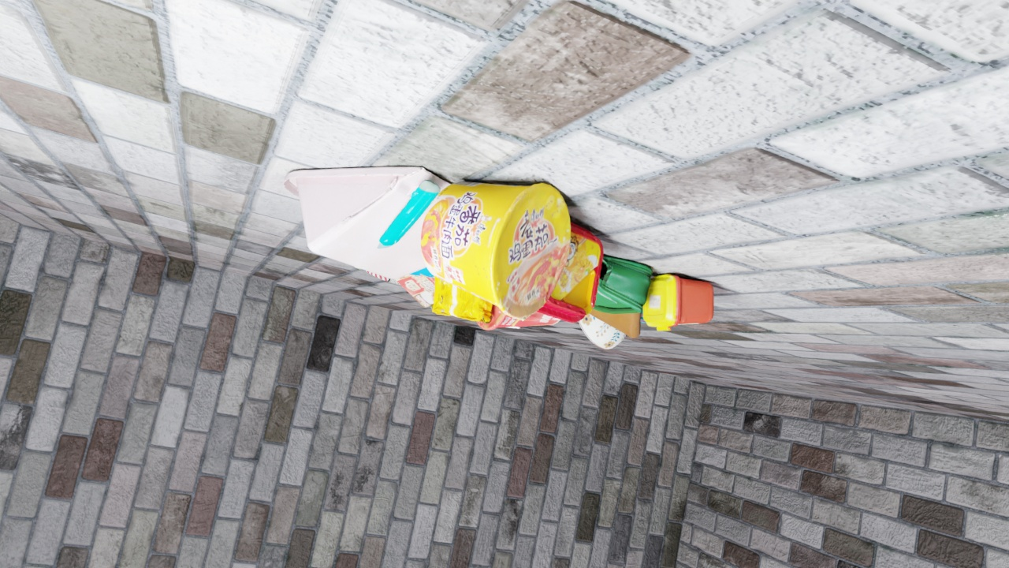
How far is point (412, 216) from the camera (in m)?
0.814
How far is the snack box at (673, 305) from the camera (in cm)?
106.2
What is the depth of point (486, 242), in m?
0.700
